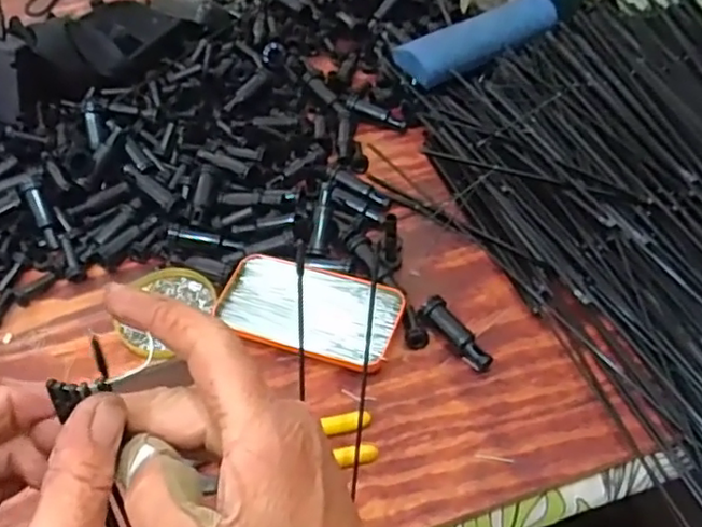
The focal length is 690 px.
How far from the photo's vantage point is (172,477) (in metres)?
0.230

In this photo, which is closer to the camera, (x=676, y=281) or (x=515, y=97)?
(x=676, y=281)

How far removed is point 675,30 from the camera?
2.177ft

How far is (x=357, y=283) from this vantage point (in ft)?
1.855

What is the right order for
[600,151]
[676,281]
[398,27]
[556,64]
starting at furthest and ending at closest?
1. [398,27]
2. [556,64]
3. [600,151]
4. [676,281]

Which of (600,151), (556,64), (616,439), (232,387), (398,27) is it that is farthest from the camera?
(398,27)

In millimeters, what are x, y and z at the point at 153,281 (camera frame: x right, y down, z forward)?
(-172, 16, 593)

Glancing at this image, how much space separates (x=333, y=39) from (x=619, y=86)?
0.342m

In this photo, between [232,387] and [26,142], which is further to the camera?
[26,142]

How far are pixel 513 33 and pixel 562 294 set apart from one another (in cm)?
29.9

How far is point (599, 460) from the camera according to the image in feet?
1.567

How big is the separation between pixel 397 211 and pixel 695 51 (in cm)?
30.2

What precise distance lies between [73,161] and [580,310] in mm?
463

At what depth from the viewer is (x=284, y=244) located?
0.598 metres

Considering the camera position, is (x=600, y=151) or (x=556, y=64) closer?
(x=600, y=151)

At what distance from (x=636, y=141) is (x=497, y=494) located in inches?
13.41

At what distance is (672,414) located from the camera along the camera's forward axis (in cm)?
49.5

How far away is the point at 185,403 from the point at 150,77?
0.554 metres

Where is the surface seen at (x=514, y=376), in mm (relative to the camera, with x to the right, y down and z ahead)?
(121, 84, 518)

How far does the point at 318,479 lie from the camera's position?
231mm

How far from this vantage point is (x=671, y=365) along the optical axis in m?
0.519

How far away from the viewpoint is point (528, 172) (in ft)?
2.020

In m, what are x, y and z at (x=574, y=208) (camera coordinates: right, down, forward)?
(0.187, -0.046, 0.591)
